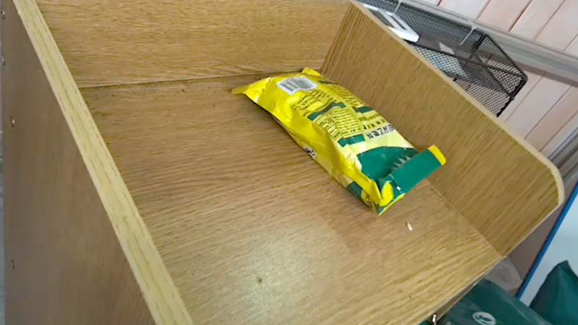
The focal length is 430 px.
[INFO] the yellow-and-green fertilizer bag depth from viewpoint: 33.0 centimetres
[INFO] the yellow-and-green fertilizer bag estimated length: 14.0 centimetres
